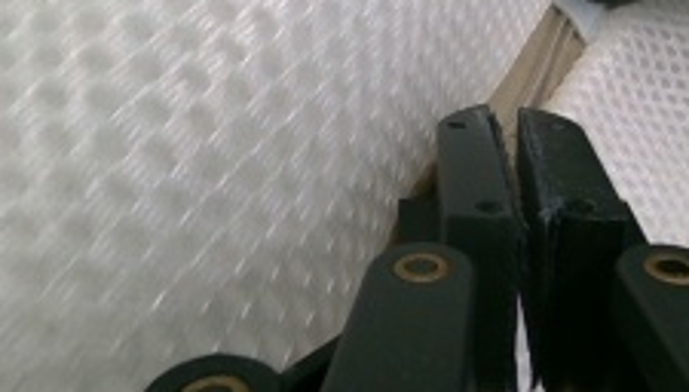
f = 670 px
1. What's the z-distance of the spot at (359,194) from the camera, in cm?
10.7 cm
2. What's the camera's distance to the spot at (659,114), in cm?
14.6 cm
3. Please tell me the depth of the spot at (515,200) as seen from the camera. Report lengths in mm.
94 mm
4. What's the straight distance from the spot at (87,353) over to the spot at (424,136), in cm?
5.8 cm
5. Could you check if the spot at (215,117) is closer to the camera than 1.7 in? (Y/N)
N
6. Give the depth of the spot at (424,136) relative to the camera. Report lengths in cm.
10.9 cm
